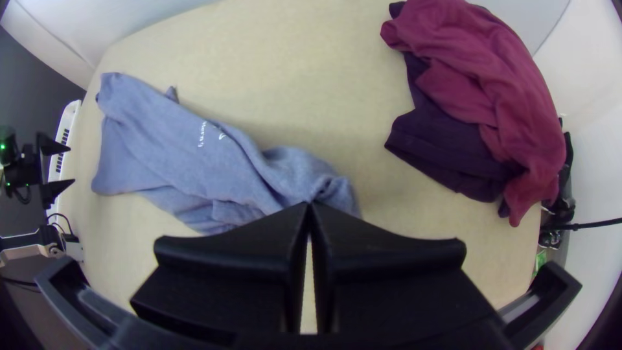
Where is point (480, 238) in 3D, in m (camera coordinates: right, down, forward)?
(0.197, 0.105, 0.189)

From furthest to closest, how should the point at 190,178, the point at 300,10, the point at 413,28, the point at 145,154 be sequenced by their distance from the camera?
1. the point at 300,10
2. the point at 145,154
3. the point at 190,178
4. the point at 413,28

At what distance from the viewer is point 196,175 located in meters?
0.245

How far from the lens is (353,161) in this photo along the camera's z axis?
245 mm

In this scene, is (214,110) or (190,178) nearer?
(190,178)

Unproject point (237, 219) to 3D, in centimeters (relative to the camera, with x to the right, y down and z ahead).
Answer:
(-8.0, 7.7, 22.4)

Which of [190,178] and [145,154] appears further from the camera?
[145,154]

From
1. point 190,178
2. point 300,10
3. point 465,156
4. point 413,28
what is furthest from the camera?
point 300,10

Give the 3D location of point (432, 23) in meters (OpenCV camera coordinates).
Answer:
(0.146, -0.151, 0.209)

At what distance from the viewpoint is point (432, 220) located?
209 mm

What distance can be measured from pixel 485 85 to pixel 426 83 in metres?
0.072

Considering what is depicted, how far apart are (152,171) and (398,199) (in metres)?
0.331

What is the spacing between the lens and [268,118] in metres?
0.279

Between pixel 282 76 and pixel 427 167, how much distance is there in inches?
8.64

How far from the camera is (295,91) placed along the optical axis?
283 millimetres

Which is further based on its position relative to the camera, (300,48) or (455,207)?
(300,48)

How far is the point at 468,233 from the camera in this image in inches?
7.68

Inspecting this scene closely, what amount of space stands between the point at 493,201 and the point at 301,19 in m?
0.382

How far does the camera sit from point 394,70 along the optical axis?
267mm

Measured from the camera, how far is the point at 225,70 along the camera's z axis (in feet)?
1.047

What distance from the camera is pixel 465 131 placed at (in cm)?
19.4

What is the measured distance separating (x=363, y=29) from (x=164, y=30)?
484mm

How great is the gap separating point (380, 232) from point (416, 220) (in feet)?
0.622
